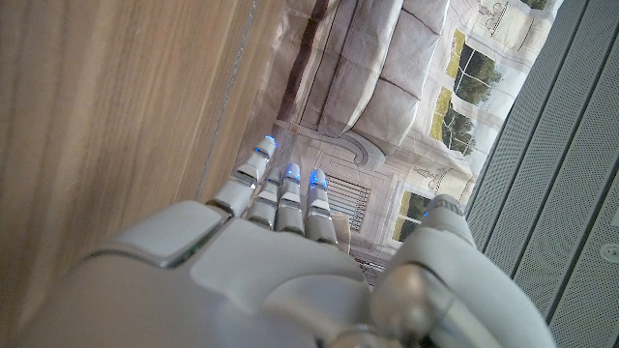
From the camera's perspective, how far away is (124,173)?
7.25 inches

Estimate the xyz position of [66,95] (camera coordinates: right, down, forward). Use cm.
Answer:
(-13.4, -4.4, 11.8)

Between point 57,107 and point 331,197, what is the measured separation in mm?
623

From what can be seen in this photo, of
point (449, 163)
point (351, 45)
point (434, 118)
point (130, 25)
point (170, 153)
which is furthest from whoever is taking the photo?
point (449, 163)

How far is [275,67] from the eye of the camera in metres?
0.604

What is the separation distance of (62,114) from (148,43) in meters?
0.076

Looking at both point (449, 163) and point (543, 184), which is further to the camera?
point (543, 184)

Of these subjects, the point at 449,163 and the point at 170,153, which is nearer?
the point at 170,153

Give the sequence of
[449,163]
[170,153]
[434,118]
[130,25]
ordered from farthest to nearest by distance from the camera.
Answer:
[449,163] > [434,118] > [170,153] > [130,25]

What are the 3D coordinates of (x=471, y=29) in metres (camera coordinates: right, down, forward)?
(0.519, -0.461, 0.709)

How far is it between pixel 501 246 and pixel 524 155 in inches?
21.20

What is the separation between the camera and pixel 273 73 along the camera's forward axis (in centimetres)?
60.5

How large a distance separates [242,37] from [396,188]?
60.0 cm

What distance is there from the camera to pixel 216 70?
293 millimetres

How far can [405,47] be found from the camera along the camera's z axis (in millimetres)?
614

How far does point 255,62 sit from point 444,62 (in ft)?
1.845

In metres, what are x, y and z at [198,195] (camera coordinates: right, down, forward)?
(-0.214, 0.024, 0.405)

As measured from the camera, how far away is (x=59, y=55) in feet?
0.356

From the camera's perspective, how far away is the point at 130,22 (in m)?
0.141

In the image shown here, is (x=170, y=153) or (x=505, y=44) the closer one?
(x=170, y=153)

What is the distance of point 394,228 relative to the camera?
2.419 feet

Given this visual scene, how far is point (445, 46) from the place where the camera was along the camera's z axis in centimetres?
65.4

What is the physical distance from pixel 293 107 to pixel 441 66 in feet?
1.528
